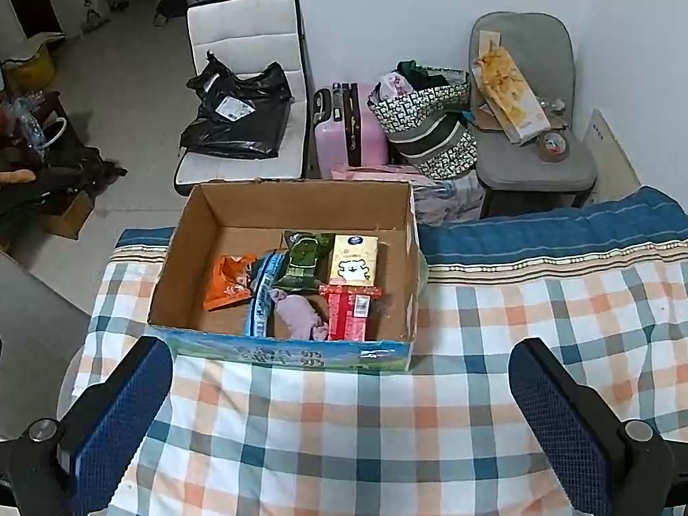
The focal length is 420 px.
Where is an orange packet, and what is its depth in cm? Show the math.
Position in the image: (227, 286)
Edge pixels: (226, 306), (233, 256)
Apparent span = √((233 − 226)² + (306 − 256)²) = 50 px
Actual span ≈ 7.4 cm
Distance from the camera = focal length × actual span / apparent span = 420 × 7.4 / 50 = 62.2 cm
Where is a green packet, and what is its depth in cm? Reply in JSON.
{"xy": [309, 249], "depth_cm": 60.3}
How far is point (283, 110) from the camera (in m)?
1.357
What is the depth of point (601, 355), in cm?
47.9
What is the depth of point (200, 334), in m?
0.459
